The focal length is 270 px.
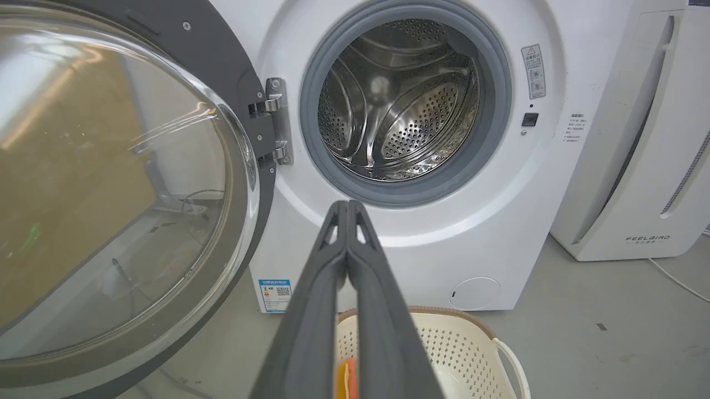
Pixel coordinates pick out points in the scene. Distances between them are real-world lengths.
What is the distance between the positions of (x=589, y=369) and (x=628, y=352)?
12.1 centimetres

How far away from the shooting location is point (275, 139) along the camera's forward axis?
0.405 m

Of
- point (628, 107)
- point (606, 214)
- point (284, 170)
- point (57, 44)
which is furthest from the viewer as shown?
point (606, 214)

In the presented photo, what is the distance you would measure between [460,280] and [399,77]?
547mm

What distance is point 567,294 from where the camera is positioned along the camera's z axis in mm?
704

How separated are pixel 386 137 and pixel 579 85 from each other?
1.621ft

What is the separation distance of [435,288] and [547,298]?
0.356 metres

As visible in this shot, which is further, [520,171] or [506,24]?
[520,171]

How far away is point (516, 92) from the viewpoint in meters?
0.415

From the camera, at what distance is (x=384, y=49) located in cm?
70.0

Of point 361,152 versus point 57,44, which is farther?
point 361,152

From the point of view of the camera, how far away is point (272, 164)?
1.362 ft

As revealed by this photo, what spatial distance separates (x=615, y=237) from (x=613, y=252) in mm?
65

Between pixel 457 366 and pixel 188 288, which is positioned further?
pixel 457 366

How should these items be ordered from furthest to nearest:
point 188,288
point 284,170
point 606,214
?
point 606,214
point 284,170
point 188,288

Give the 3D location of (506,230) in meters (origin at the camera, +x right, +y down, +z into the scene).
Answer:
(0.298, 0.074, 0.517)

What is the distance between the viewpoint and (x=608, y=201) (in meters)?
0.699

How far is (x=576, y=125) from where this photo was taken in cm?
41.7

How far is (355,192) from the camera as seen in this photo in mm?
498

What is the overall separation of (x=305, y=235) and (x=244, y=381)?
1.048 feet

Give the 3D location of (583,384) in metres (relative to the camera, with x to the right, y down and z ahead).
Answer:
(0.462, 0.385, 0.506)

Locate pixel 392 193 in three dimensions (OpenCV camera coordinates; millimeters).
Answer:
(76, 2, 512)

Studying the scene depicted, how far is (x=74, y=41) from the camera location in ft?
0.611
